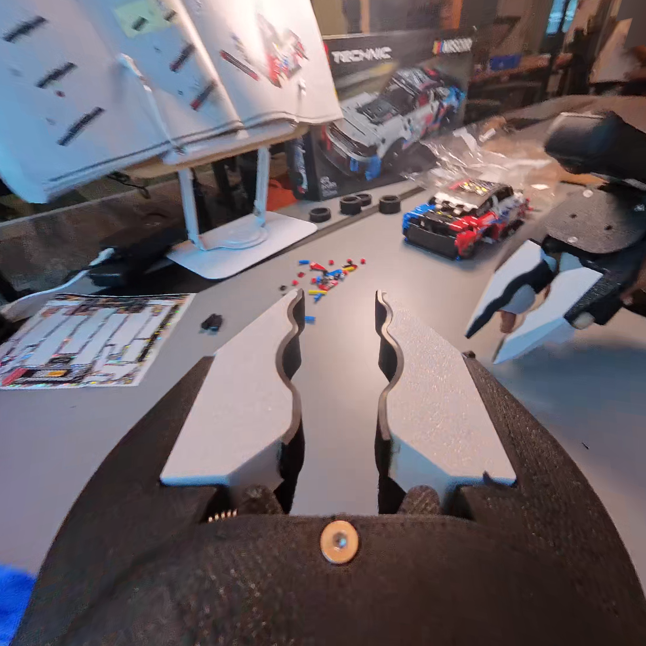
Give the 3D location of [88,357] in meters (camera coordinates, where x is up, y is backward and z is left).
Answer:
(-0.038, -0.363, 0.252)

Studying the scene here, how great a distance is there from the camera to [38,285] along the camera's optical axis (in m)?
1.986

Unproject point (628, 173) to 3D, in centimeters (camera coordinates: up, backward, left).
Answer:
(9.6, -19.3, -19.7)

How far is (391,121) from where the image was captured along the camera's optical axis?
0.652 m

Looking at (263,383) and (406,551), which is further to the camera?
(263,383)

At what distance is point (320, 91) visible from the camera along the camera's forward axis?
0.543m

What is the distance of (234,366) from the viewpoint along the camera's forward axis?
92mm

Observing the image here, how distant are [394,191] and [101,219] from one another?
294.6 centimetres

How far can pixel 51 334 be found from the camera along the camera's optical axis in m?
0.395

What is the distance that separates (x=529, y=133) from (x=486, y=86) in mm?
2590

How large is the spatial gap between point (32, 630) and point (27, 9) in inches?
18.75

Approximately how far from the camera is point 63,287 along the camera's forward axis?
488 mm

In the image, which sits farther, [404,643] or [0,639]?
[0,639]

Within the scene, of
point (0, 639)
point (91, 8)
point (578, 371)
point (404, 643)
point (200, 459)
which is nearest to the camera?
point (404, 643)

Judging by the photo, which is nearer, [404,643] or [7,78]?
[404,643]

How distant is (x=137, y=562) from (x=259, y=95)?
0.510 meters

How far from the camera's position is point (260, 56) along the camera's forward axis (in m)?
0.441

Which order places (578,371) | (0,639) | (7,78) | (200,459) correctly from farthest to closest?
1. (7,78)
2. (578,371)
3. (0,639)
4. (200,459)

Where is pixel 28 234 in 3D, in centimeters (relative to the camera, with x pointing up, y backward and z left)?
(70.1, -269.7, 232.4)

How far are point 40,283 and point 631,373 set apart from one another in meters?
2.605

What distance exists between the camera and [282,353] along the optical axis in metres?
0.096

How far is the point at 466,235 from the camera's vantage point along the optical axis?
16.61 inches

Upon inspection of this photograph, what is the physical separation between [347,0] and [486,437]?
74.8 centimetres
